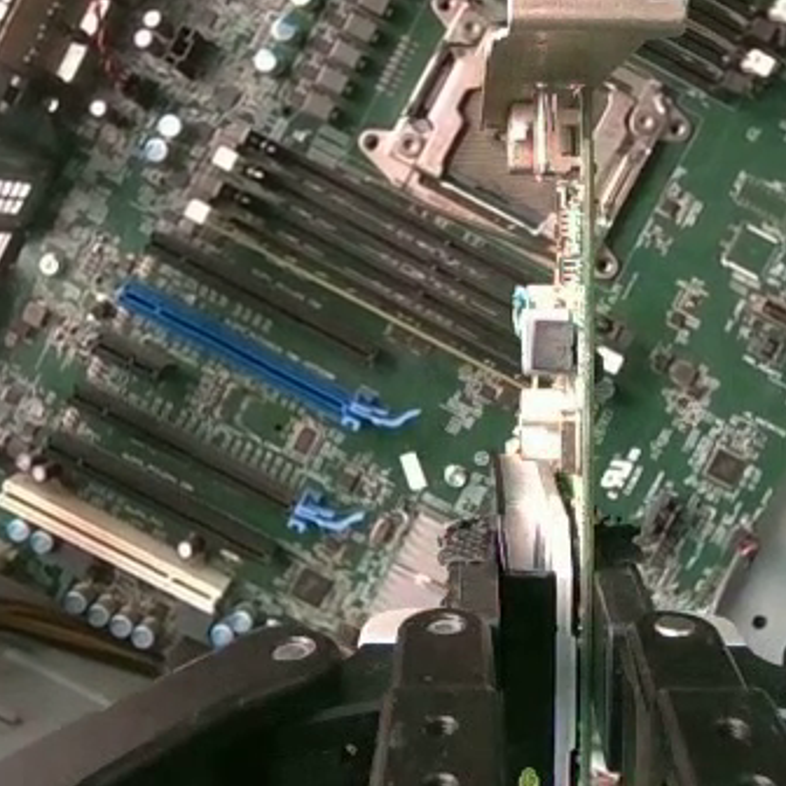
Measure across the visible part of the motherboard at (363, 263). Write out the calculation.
Physical size ≈ 29.5 cm
Edge pixels: (58, 90), (773, 495)
Size in the image = sqrt((773 - 58)^2 + (495 - 90)^2) = 822 px
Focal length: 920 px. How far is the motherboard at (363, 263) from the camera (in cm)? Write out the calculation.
Depth = focal length * physical size / size in the image = 920 * 29.5 / 822 = 33.0 cm
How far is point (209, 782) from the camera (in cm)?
9.1
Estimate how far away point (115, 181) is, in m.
0.329
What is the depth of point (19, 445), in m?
0.333
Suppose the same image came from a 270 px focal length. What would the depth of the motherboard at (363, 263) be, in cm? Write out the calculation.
Depth = focal length * physical size / size in the image = 270 * 29.5 / 822 = 9.7 cm
